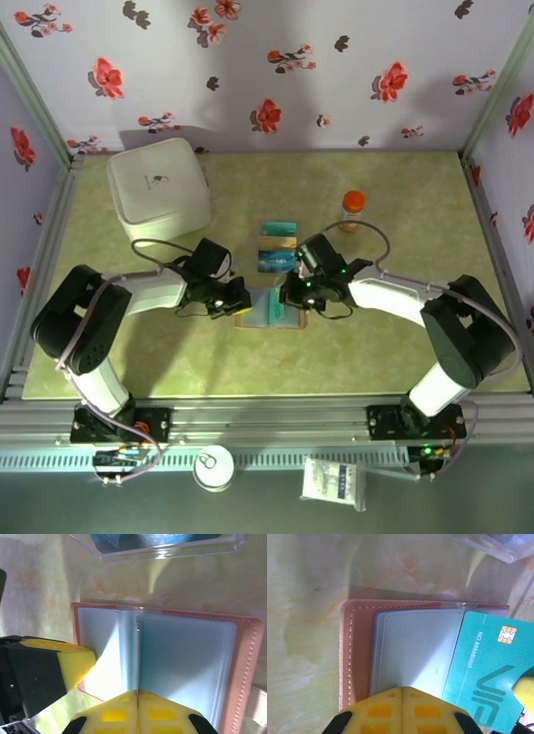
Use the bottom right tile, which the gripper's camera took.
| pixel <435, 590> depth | 95 mm. |
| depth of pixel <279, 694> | 62 mm. |
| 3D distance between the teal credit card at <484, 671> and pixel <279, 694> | 115 mm. |
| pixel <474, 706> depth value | 120 mm. |
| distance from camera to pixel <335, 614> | 65 mm. |
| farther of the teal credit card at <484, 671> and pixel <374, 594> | The teal credit card at <484, 671>. |
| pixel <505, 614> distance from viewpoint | 148 mm. |
